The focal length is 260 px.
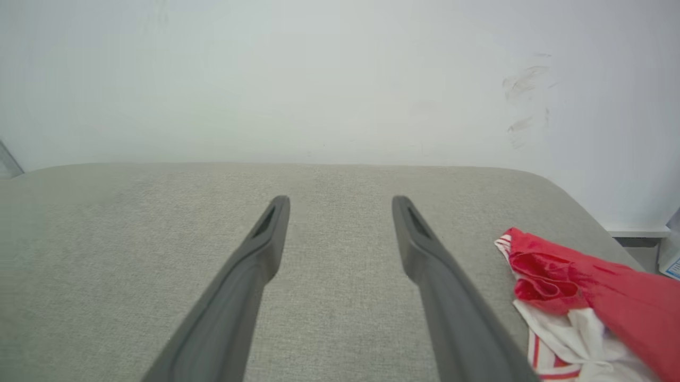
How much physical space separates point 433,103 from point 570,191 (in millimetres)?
418

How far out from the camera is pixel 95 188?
0.436 m

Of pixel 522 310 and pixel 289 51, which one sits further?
pixel 289 51

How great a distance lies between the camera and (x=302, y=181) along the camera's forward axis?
0.419 metres

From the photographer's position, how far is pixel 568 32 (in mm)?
451

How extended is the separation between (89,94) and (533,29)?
998 millimetres

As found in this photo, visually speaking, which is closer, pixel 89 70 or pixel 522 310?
pixel 522 310

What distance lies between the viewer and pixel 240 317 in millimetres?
64

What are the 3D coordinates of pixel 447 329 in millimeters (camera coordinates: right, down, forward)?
(27, 35, 64)

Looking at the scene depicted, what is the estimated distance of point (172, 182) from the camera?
1.427 ft

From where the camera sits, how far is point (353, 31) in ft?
1.622

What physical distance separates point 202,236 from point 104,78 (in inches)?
22.99

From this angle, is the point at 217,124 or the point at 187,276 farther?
the point at 217,124

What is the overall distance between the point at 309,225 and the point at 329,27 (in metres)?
0.396

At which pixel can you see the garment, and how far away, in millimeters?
[584,296], 194 millimeters

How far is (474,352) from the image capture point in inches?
2.20

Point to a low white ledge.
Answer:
(637, 232)

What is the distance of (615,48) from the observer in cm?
45.1

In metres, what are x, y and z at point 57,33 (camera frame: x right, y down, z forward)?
(-0.645, -0.358, 0.550)
